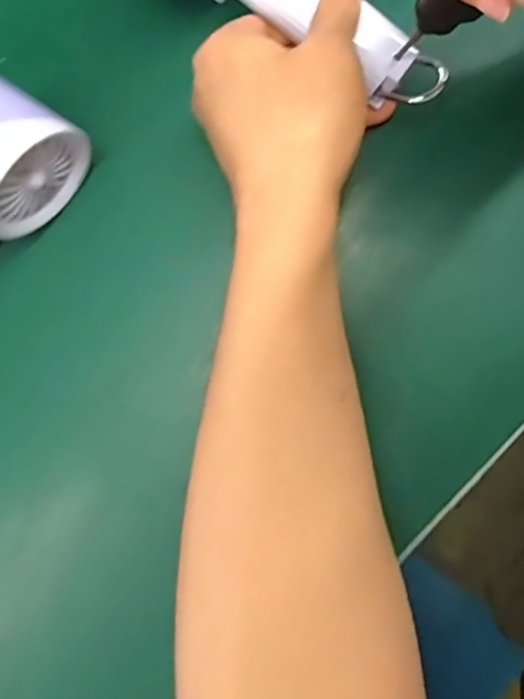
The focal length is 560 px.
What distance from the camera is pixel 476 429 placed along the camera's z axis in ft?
0.99

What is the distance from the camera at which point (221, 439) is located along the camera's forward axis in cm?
23.1

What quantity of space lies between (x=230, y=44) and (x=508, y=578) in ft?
1.41

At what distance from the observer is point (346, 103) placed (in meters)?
0.21

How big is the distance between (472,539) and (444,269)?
9.65 inches

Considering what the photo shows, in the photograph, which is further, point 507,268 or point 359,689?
point 507,268

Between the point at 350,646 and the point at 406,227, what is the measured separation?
196 millimetres

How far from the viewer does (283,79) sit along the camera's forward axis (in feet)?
0.69

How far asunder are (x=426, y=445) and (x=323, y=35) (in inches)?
8.15

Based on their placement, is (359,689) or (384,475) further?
(384,475)

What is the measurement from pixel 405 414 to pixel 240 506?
0.12 metres

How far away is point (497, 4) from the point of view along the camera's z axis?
0.523 ft

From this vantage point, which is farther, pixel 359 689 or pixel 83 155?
pixel 83 155

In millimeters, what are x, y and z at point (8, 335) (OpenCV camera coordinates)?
(-170, -18, 412)

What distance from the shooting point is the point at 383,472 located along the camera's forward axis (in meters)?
0.30

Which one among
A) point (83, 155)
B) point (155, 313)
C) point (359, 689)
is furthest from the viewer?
point (155, 313)

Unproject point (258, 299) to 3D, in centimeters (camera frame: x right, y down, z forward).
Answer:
(0.0, -2.4, 23.3)

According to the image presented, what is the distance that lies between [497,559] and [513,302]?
23.8 centimetres

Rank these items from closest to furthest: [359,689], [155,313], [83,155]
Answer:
[359,689] < [83,155] < [155,313]

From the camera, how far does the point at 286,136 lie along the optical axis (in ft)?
0.71

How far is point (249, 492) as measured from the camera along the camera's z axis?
0.23 m

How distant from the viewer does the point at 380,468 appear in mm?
298

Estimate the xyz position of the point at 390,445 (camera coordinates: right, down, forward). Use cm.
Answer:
(6.8, 4.3, 30.3)
